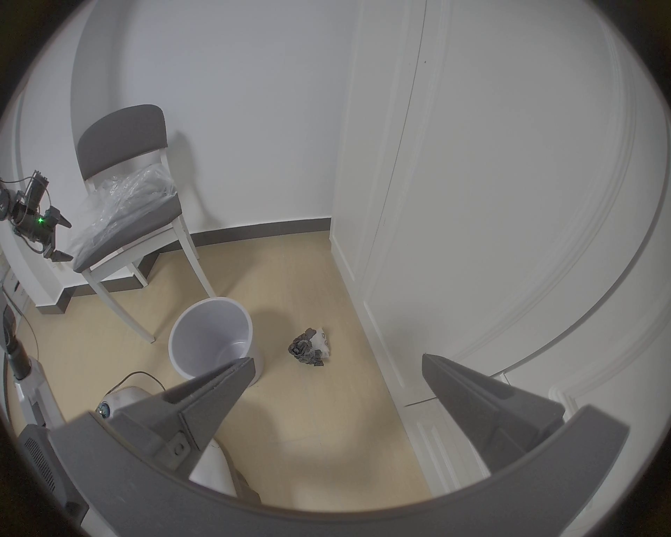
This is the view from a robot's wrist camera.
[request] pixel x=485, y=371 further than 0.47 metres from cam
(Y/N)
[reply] N
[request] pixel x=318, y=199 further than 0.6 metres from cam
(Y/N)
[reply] Y
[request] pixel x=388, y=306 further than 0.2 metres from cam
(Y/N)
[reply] Y
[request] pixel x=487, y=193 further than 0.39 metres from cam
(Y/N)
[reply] N
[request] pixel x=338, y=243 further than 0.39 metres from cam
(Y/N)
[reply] Y
